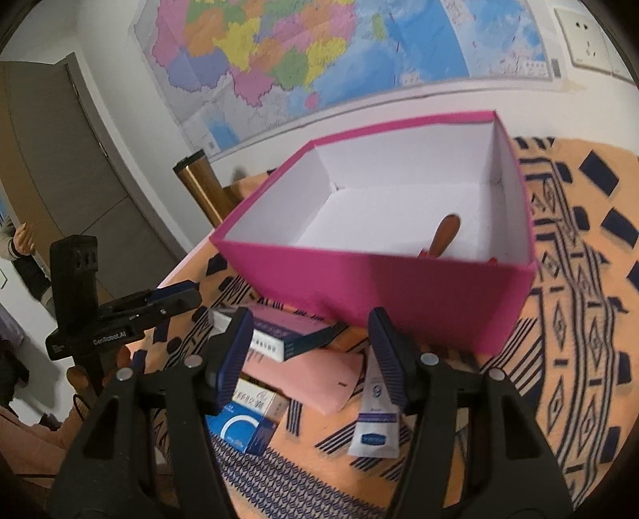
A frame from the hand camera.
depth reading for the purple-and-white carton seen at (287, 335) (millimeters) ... 185
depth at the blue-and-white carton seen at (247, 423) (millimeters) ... 157
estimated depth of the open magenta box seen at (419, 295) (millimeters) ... 134
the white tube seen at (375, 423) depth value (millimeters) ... 135
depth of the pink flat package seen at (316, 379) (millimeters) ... 185
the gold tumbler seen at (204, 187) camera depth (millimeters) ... 488
